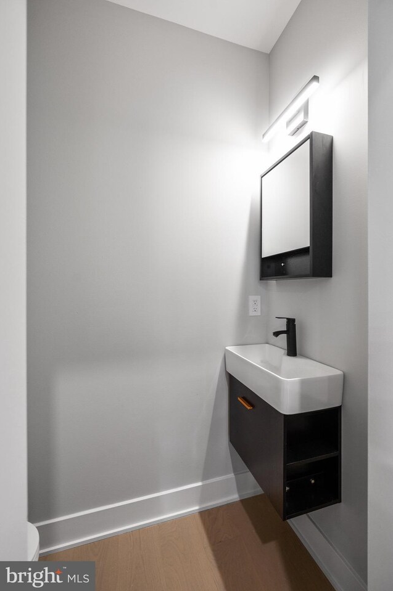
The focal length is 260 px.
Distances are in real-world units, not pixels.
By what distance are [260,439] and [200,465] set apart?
1.64 feet

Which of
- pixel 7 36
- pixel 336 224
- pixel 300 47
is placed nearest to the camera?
pixel 7 36

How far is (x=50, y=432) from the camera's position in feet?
3.95

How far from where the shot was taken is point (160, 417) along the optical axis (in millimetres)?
1364

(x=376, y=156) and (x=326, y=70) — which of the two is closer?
(x=376, y=156)

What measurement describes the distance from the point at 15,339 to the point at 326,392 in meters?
1.06

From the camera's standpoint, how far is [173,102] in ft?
4.48

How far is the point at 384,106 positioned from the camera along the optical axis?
0.68 m

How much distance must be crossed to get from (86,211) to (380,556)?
1588 mm

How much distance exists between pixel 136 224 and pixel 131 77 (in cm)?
73

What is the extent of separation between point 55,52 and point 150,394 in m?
1.70

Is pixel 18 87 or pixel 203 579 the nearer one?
pixel 18 87

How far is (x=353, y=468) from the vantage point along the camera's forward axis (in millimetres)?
969

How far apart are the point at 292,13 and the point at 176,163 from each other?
37.0 inches

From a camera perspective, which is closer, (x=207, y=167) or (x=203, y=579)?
(x=203, y=579)

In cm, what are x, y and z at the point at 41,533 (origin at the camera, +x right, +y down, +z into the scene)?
(-71, 109, 118)

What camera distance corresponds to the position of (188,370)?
141cm

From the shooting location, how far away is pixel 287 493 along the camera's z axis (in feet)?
3.35

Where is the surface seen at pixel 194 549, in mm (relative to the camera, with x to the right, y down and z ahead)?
(-11, 1179, 1193)

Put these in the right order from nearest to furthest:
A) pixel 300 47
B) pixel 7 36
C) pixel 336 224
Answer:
pixel 7 36, pixel 336 224, pixel 300 47

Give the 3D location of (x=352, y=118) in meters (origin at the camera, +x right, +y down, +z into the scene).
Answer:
(0.58, -0.67, 0.97)

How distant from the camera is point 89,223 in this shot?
1250mm

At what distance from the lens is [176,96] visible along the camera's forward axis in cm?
137
